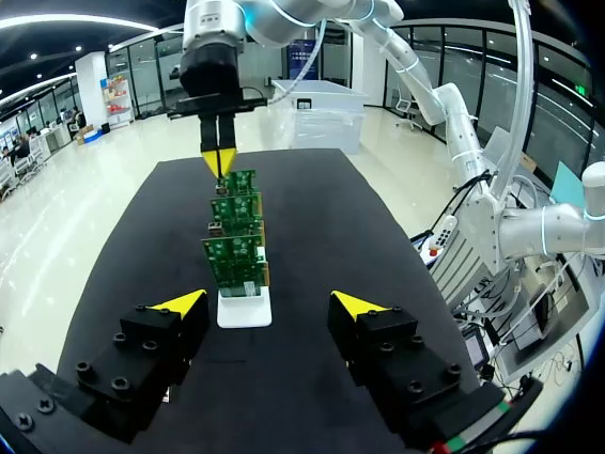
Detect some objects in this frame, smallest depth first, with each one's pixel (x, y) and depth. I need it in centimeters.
- office chair: [406, 105]; 383.9 cm
- white display shelf: [117, 92]; 392.3 cm
- blue banner: [299, 51]; 400.8 cm

